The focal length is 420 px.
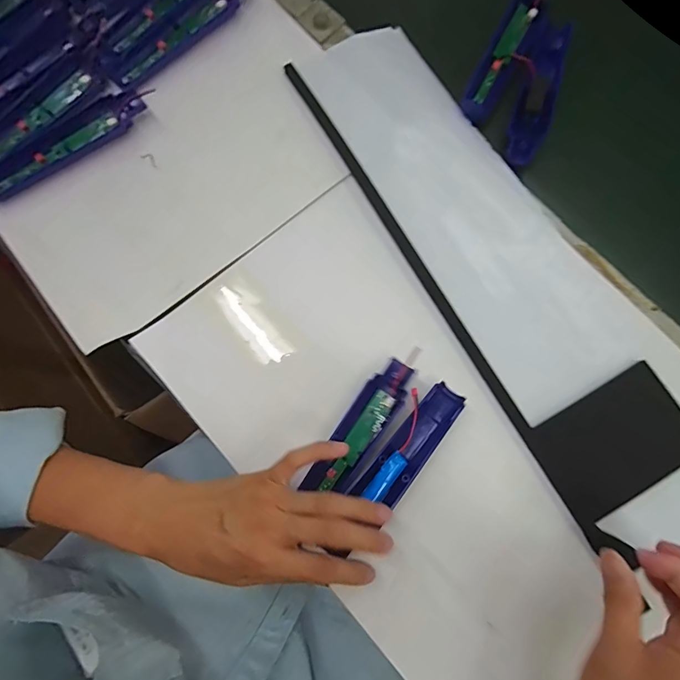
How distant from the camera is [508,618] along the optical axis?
1.030 feet

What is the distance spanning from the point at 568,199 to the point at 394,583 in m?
0.478

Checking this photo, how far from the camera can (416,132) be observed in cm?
44.3

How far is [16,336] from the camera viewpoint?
2.299 feet

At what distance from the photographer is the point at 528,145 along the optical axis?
16.35 inches

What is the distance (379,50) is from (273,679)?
643mm

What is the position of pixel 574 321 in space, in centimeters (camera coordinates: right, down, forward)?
(21.5, -1.6, 36.4)

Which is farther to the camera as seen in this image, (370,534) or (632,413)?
(632,413)

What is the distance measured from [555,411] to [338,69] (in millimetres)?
415

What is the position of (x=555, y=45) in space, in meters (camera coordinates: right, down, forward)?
(0.233, -0.311, 0.450)

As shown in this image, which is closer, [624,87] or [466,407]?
[466,407]

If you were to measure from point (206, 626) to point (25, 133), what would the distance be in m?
0.502

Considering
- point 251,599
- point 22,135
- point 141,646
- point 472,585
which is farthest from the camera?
point 22,135

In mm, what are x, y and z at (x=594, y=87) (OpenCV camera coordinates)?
(290, -283, 469)

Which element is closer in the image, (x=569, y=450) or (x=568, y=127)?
(x=569, y=450)

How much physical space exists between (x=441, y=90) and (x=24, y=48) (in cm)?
43.0

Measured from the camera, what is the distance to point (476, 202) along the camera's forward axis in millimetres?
412

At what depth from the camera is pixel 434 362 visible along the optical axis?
0.364m

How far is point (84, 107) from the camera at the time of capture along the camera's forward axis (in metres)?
0.455

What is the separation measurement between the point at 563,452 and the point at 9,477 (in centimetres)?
42.6

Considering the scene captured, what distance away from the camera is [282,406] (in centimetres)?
37.4

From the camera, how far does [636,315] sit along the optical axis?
1.204ft

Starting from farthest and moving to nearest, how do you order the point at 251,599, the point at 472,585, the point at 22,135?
the point at 22,135 → the point at 251,599 → the point at 472,585
